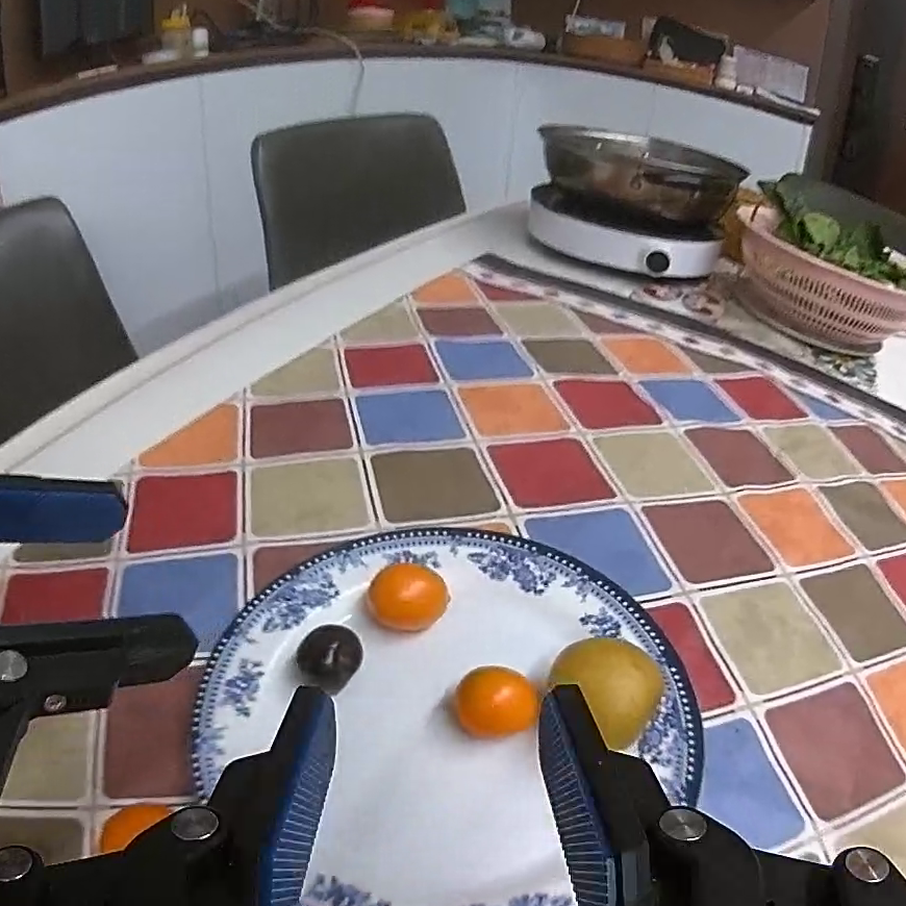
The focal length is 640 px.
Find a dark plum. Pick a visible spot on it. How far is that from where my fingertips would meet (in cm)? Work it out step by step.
Where the fingertips would meet: at (441, 708), depth: about 12.9 cm
Dark plum: at (329, 653), depth: about 26.5 cm
Ahead = object depth - fingertip depth = 26.5 - 12.9 = 13.6 cm
Right of the fingertips: about -4.6 cm
Down from the fingertips: about 1.5 cm
Distance = sqrt(ahead^2 + right^2 + down^2) = sqrt(13.6^2 + (-4.6)^2 + 1.5^2) = 14.4 cm
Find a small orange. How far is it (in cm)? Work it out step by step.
Position in the image: (496, 702)
Edge pixels: (495, 665), (495, 739)
Span in pixels = 739 - 665 = 74 px
Physical span: about 3.1 cm
Depth = focal length * physical span / span in pixels = 640 * 3.1 / 74 = 26.8 cm
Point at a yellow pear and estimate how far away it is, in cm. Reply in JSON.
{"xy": [607, 679], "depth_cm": 23.6}
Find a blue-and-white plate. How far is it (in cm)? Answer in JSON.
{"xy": [241, 679], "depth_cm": 26.7}
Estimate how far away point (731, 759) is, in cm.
25.7
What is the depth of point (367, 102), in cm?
116.4
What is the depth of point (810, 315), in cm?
55.5
